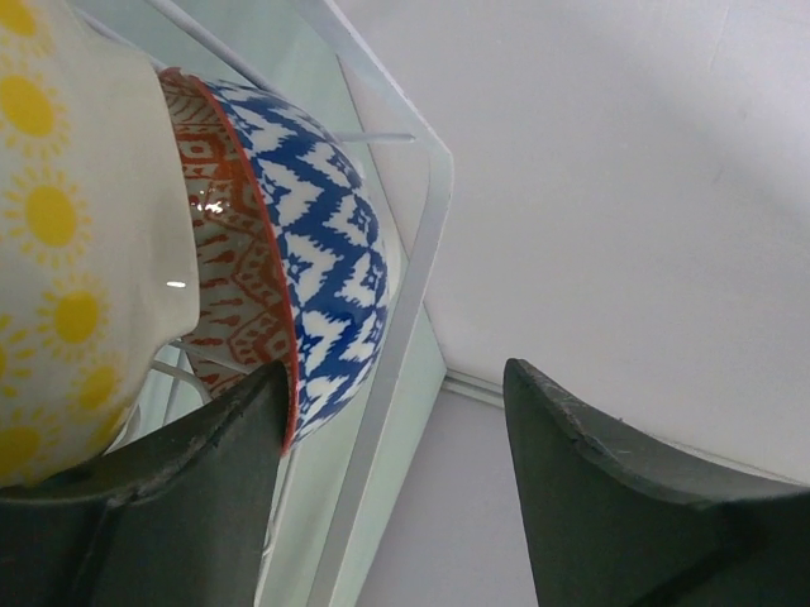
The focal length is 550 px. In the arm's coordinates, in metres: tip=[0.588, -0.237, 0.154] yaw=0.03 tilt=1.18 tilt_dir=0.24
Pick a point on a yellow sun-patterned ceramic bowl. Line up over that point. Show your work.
Yellow sun-patterned ceramic bowl: pixel (29, 240)
Spot straight below the gripper: (363, 359)
Offset right in the picture: about -0.066 m
Offset up in the picture: about 0.076 m
Picture right, in the arm's axes = (cos(yaw), sin(yaw)) = (cos(0.03), sin(0.03)) = (1.000, 0.030)
Picture up, in the arm's axes = (-sin(yaw), cos(yaw)) = (-0.030, 1.000)
Move = offset right * picture right + offset up * picture up = -0.066 * (1.000, 0.030) + 0.076 * (-0.030, 1.000) = (-0.068, 0.074) m
Goal = tip + move = (0.588, -0.237) + (-0.068, 0.074) = (0.520, -0.163) m
Distance to move = sqrt((-0.068)^2 + 0.074^2) = 0.100 m
Lined up before the move (within 0.02 m)? 0.100 >= 0.02, so no
